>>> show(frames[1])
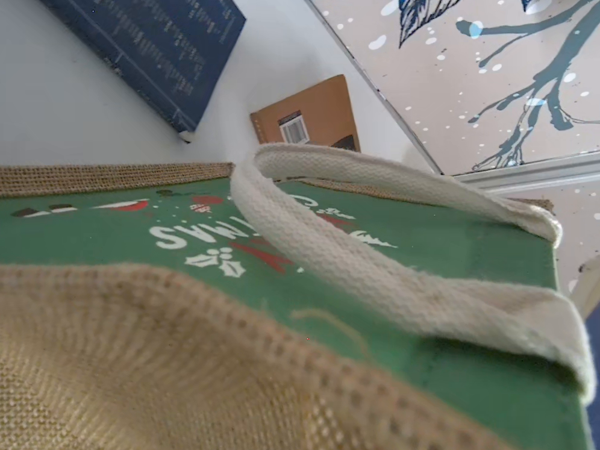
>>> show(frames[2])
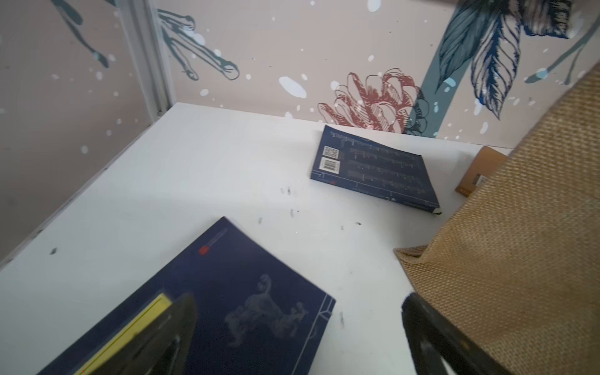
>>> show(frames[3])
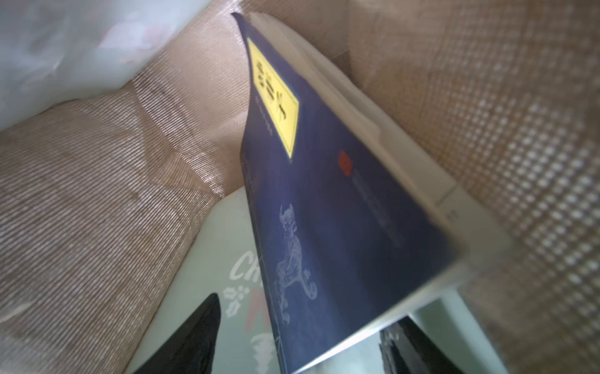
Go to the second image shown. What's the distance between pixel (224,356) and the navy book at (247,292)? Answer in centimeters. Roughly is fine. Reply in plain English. Looks like 4 centimetres.
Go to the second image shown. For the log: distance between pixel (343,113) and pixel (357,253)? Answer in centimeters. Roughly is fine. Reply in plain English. Straight line: 34 centimetres.
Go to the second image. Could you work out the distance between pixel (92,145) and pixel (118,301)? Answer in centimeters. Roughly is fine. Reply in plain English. approx 26 centimetres
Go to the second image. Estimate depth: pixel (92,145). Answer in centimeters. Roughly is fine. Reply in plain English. Looks like 31 centimetres.
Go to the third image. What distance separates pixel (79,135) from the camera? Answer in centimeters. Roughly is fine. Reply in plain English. About 14 centimetres.
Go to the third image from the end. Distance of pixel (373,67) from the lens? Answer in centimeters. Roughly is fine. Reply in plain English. About 64 centimetres from the camera.
